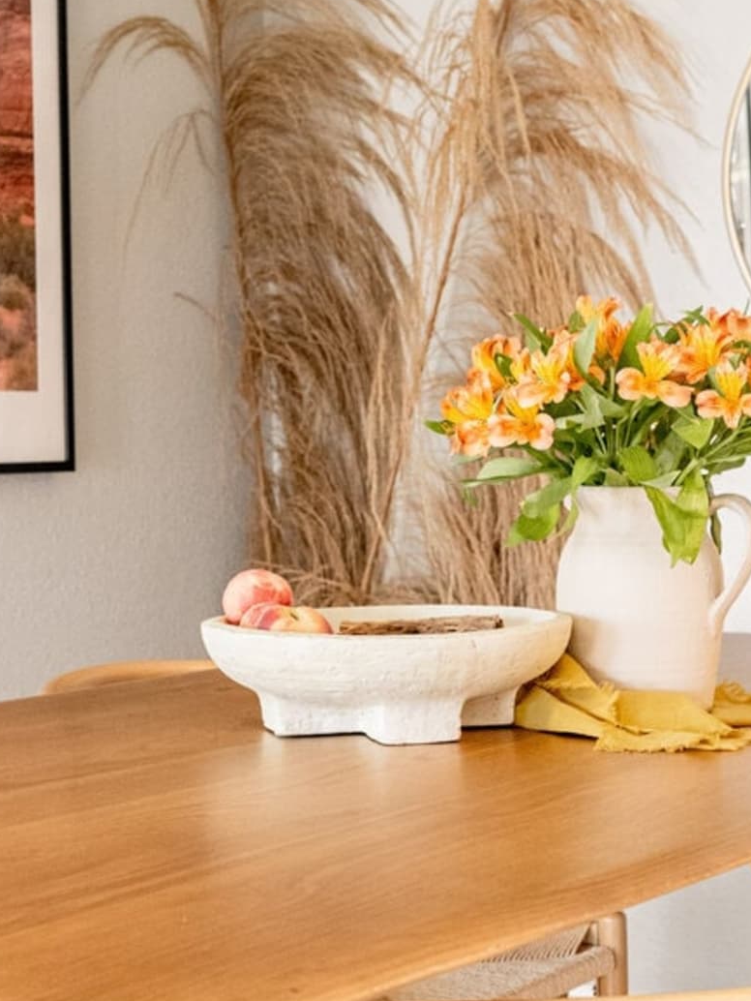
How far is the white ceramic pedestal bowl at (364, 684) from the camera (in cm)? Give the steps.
Edges: (202, 645), (568, 645)
Real span ≈ 32.8 cm
Span in pixels = 568 − 202 = 366 px
Focal length ≈ 2000 px
Distance = focal length × real span ÷ span in pixels = 2000 × 32.8 ÷ 366 = 179.2 cm
